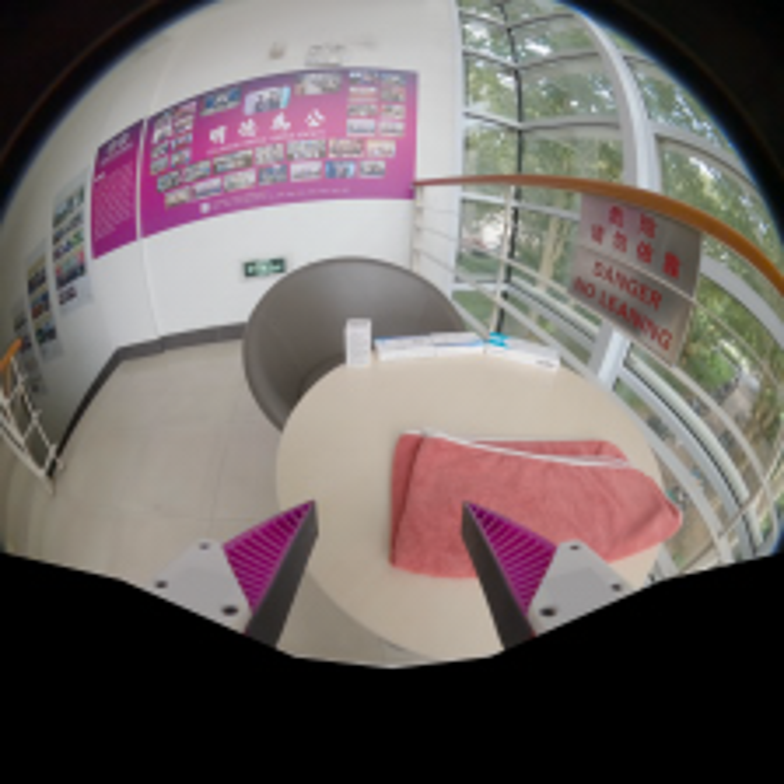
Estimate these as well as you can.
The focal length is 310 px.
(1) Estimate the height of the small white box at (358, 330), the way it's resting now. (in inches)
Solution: approximately 2.9 inches
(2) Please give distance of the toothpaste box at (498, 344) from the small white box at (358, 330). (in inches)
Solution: approximately 11.3 inches
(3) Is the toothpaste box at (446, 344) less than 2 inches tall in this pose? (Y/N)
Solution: Y
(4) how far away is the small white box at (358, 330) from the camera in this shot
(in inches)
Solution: approximately 20.2 inches
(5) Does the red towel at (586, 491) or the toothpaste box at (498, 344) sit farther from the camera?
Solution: the toothpaste box
